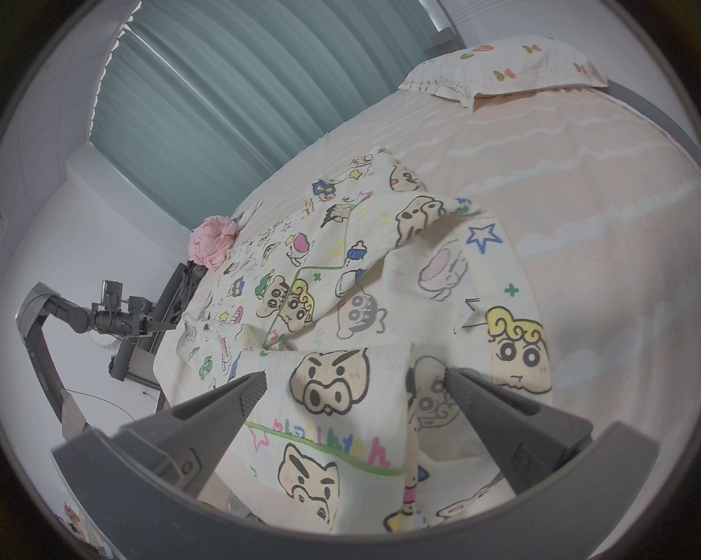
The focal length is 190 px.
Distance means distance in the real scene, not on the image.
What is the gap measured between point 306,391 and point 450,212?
144mm

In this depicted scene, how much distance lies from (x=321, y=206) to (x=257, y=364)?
0.741ft

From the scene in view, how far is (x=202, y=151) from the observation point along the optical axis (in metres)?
1.236

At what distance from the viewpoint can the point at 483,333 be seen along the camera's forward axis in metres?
0.085

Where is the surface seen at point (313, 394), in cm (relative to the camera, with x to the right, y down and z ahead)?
(-1.9, 5.8, 8.6)

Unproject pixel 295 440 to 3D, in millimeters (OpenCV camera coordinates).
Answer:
(-29, 85, 79)

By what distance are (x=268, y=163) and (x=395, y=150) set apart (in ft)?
5.241

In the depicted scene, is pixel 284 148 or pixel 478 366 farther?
pixel 284 148

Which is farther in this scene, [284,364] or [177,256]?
[177,256]

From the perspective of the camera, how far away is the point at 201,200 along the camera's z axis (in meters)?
1.663

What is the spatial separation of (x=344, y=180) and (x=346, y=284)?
22.8 cm

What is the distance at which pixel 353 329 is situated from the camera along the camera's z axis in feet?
0.464

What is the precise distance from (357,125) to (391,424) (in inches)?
33.98

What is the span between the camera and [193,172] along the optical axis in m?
1.381

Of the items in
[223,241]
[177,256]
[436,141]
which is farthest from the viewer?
[177,256]

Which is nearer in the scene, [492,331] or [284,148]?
[492,331]

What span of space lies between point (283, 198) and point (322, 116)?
114.0 centimetres

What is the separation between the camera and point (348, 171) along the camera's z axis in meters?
0.304

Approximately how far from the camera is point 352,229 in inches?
6.44

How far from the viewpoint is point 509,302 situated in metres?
0.084

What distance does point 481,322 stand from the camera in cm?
8.8

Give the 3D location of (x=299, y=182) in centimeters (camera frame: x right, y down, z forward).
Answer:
(-14.9, -28.8, 51.1)

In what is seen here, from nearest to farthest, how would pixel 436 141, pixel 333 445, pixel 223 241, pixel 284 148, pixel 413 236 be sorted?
pixel 333 445 → pixel 413 236 → pixel 436 141 → pixel 223 241 → pixel 284 148
